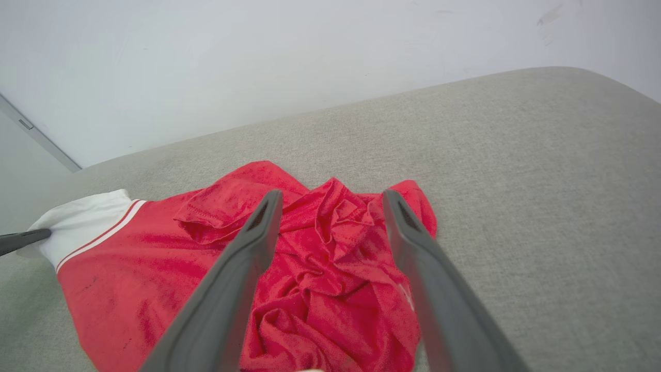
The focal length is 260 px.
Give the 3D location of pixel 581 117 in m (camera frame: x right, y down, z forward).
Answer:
(0.277, -0.072, 0.263)

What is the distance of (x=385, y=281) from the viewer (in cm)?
17.0

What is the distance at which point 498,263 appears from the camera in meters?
0.178

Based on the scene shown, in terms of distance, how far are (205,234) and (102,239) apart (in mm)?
145

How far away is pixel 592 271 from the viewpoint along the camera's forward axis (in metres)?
0.159

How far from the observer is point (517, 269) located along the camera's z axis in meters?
0.172

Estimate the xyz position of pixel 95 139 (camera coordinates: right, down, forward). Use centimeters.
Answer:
(-73.5, -13.6, 76.6)

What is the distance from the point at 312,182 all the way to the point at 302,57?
1.290 ft

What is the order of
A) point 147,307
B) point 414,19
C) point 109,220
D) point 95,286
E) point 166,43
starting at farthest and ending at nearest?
point 166,43 → point 414,19 → point 109,220 → point 95,286 → point 147,307

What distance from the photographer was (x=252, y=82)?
1.980 ft

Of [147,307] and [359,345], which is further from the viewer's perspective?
[147,307]

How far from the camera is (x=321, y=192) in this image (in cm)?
22.8

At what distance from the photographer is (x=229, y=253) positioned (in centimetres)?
7.6

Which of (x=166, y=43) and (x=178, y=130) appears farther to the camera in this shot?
(x=178, y=130)

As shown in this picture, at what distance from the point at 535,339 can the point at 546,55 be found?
0.615 meters

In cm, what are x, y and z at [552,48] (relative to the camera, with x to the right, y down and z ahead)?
(46.7, -27.9, 50.1)

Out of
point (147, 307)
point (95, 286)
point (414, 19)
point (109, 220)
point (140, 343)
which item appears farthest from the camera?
point (414, 19)

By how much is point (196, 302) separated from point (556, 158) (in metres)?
0.304

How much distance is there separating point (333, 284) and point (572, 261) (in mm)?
167

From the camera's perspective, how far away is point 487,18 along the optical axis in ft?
1.571

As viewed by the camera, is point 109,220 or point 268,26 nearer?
point 109,220

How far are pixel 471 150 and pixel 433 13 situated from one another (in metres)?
0.374

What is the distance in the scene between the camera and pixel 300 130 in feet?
1.271
